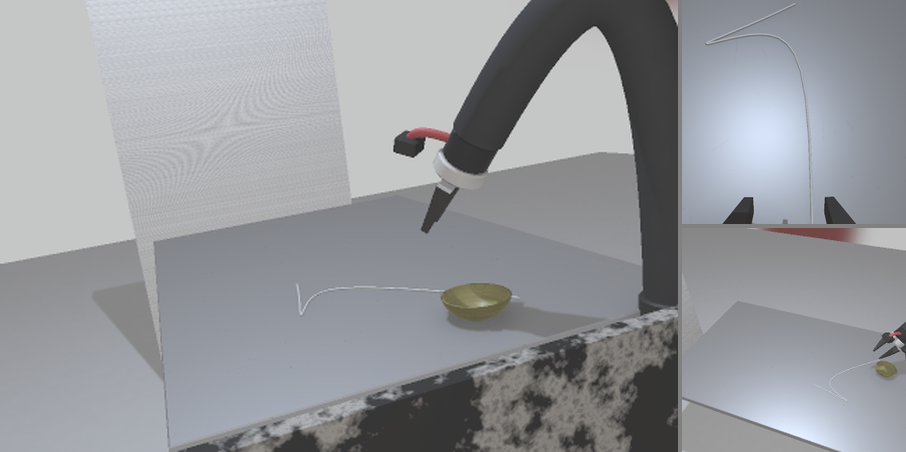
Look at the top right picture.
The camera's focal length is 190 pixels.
The distance between the lens and pixel (705, 118) is 24.8 cm.
The distance from the camera to pixel (874, 91) is 31.6 cm.
Of pixel (734, 79) and pixel (900, 73), the camera is closer to pixel (734, 79).
